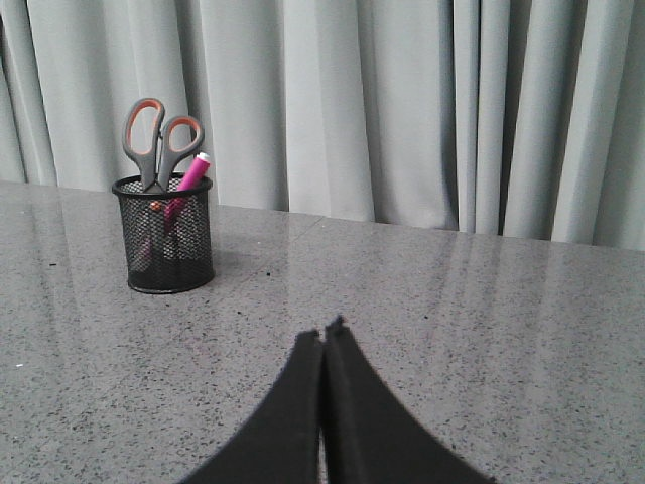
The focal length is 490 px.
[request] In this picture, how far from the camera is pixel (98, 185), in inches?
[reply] 33.0 in
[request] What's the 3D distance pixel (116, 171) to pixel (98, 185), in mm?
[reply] 37 mm
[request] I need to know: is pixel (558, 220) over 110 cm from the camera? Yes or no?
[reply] no
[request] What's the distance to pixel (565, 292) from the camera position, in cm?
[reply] 47.8 cm
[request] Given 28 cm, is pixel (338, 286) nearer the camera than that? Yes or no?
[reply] no
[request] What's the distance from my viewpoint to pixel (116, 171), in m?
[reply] 0.850 m
